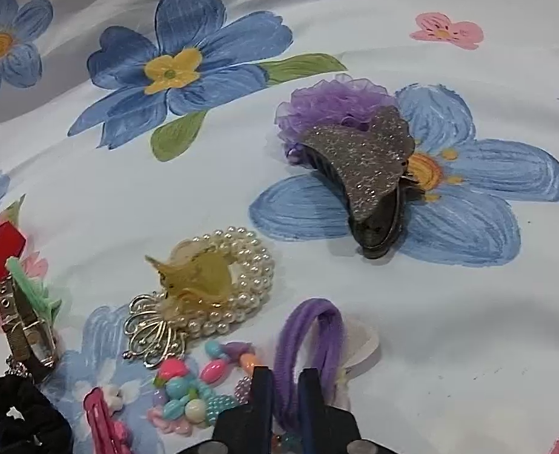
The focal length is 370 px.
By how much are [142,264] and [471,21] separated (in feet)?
1.336

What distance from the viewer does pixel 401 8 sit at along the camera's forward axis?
1.197 ft

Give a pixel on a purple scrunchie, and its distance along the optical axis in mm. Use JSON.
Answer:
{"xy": [337, 103], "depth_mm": 226}

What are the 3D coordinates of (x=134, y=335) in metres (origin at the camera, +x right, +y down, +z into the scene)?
(-0.076, 0.054, 0.177)

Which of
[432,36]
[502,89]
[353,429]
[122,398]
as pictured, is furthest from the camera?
[432,36]

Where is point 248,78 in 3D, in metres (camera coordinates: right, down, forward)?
(-0.031, -0.147, 0.348)

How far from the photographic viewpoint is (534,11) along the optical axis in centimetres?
29.1

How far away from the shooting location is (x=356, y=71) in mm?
310

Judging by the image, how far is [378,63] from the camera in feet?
1.020

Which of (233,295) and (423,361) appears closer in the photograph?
(423,361)

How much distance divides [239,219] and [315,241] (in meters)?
0.051

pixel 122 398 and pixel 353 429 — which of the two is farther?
pixel 122 398

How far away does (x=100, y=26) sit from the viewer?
1.349 ft

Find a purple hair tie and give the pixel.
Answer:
(309, 344)

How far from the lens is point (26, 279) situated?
0.661 feet

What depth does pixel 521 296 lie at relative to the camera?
12.8 centimetres

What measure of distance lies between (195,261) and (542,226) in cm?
16.5

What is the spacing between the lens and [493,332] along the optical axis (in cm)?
12.3

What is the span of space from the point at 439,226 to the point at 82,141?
375mm
